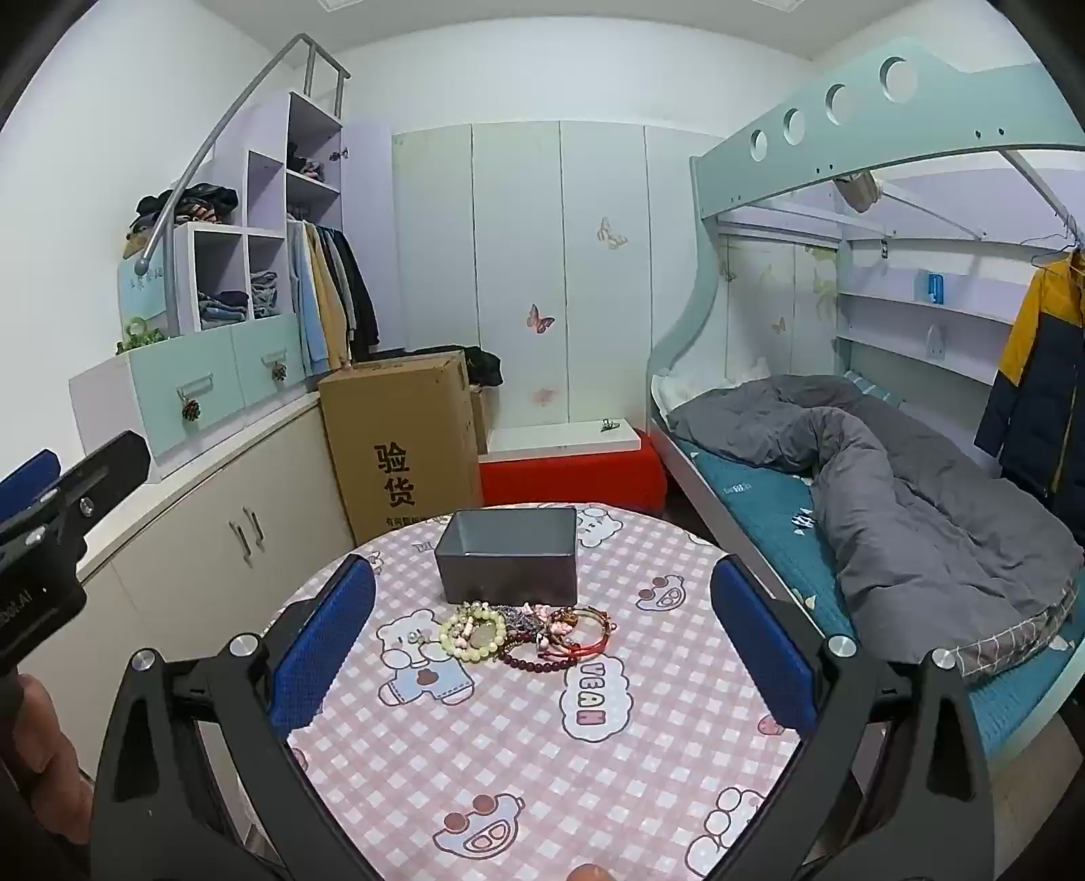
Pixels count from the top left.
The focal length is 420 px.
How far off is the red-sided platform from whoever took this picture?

about 1.70 m

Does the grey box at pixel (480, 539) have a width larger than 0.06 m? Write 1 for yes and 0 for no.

1

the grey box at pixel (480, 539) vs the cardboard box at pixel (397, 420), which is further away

the cardboard box

